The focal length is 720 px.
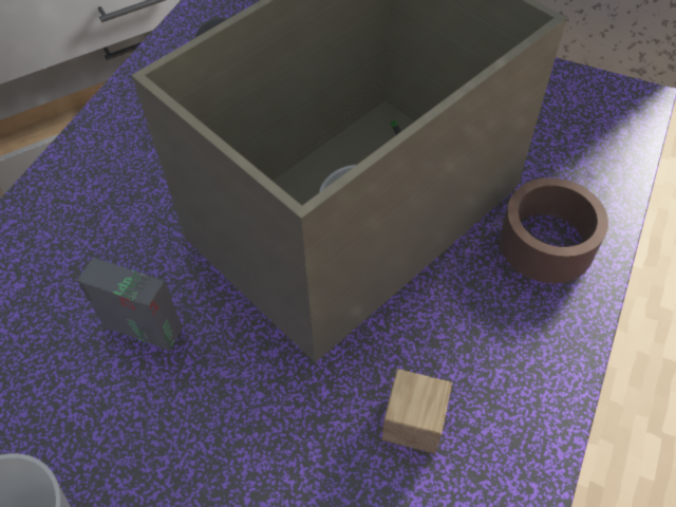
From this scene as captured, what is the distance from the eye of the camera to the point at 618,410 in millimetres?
1415

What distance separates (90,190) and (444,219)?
1.278ft

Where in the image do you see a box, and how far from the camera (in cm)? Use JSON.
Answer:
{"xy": [131, 303], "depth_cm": 61.6}

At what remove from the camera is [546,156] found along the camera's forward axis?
80.5cm

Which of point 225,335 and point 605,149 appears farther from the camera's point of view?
point 605,149

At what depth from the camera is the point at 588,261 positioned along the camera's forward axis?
69.5cm

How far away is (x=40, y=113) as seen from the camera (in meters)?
1.64

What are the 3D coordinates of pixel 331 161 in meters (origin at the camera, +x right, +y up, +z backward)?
(-0.008, 0.103, -0.803)

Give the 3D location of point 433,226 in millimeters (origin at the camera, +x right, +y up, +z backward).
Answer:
(89, 25, -671)

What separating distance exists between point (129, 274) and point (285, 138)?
0.755 feet

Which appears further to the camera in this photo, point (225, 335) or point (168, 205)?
point (168, 205)

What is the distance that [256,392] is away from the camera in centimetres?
64.9

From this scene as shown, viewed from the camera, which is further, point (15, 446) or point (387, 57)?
point (387, 57)

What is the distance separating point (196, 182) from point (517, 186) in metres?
0.36

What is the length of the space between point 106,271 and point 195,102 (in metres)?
0.17

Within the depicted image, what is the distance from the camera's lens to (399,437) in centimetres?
60.6

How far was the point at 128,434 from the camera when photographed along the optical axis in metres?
0.63

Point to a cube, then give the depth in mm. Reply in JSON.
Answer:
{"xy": [416, 411], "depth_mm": 586}

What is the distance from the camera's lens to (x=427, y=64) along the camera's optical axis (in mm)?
759
